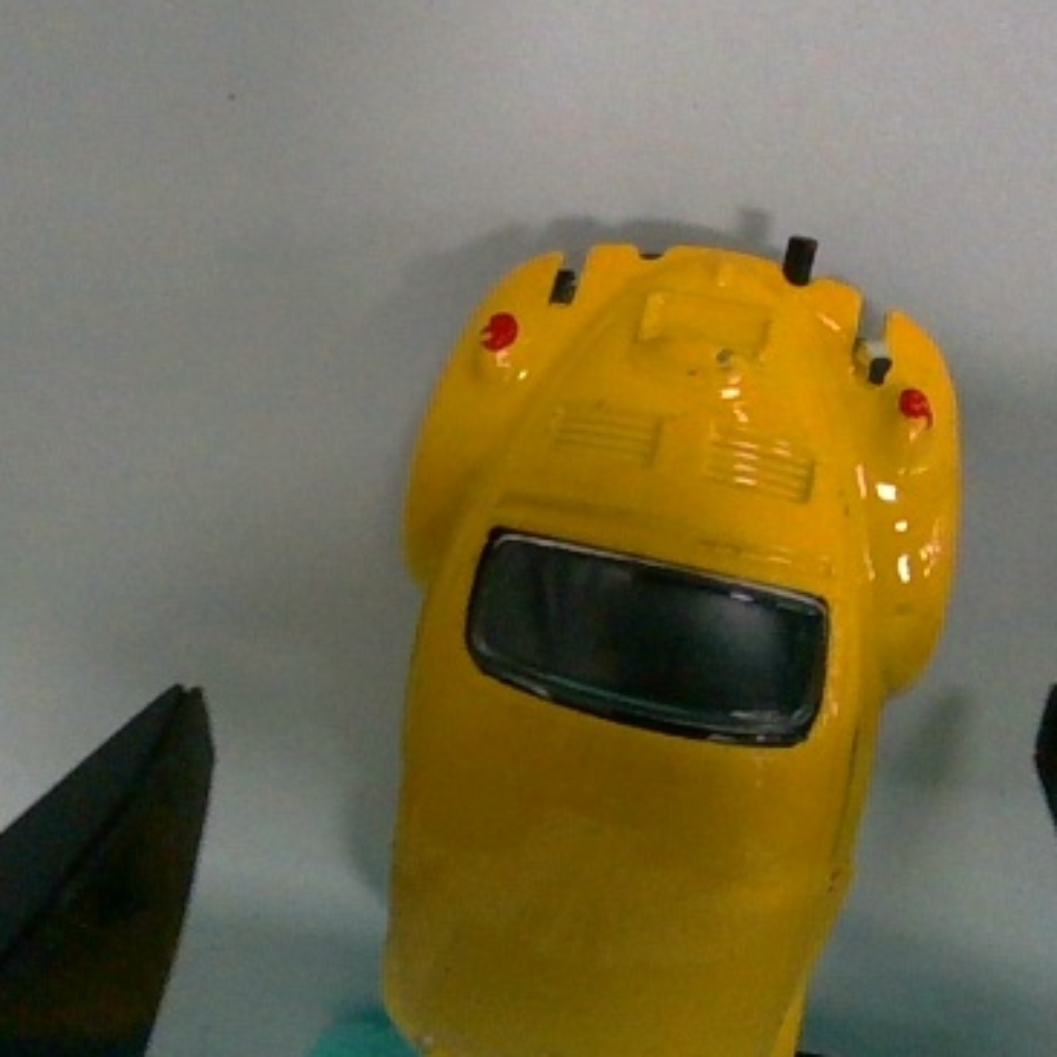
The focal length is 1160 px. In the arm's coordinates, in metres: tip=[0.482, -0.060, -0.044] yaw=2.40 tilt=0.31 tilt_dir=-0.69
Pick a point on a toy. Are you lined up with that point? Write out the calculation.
Toy: at (685, 492)
Going straight down, the gripper lands at: (602, 695)
Error right in the image ≈ 0.005 m
Error up in the image ≈ 0.025 m
Image right, in the arm's axes = (cos(yaw), sin(yaw)) = (cos(2.40), sin(2.40)) = (-0.737, 0.675)
Image up, in the arm's axes = (-sin(yaw), cos(yaw)) = (-0.675, -0.737)
Move = error right * image right + error up * image up = 0.005 * (-0.737, 0.675) + 0.025 * (-0.675, -0.737) = (-0.021, -0.015) m
Goal = tip + move = (0.482, -0.060) + (-0.021, -0.015) = (0.461, -0.075) m
Length of the move = sqrt((-0.021)^2 + (-0.015)^2) = 0.026 m
Lined up (within 0.02 m)? 0.026 >= 0.02, so no
